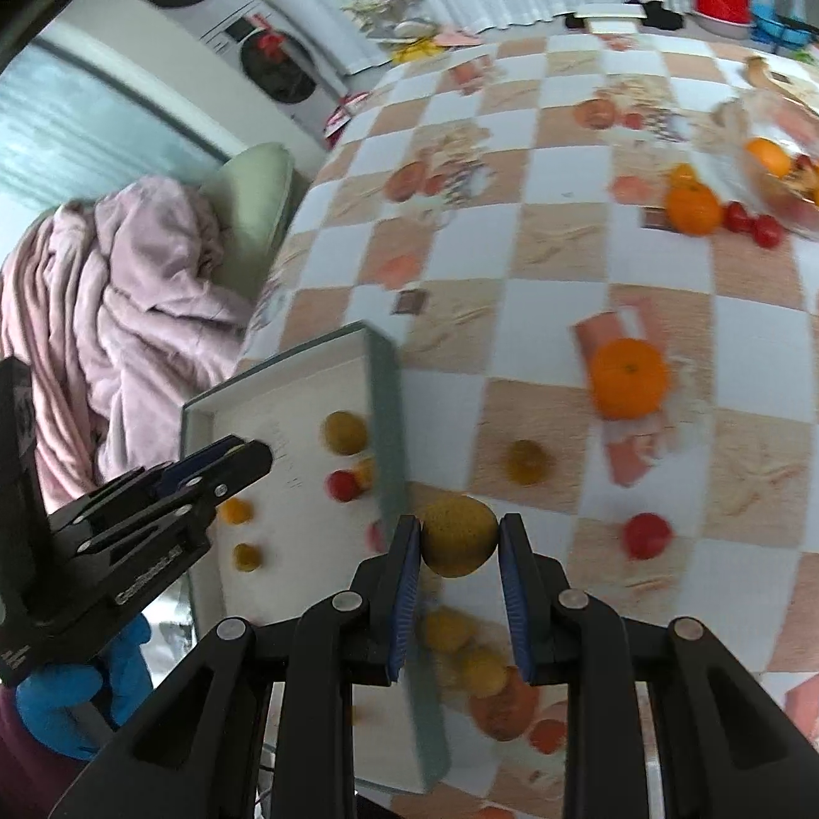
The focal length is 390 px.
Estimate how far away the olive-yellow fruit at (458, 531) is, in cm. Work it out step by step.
Real size ≈ 2.6 cm
Edge pixels: (456, 495), (461, 576)
Size in the image = √((461 - 456)² + (576 - 495)²) = 81 px
Depth = focal length × real size / size in the image = 390 × 2.6 / 81 = 12.5 cm
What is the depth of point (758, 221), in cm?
15.0
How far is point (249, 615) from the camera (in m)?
0.25
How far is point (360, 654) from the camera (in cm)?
6.3
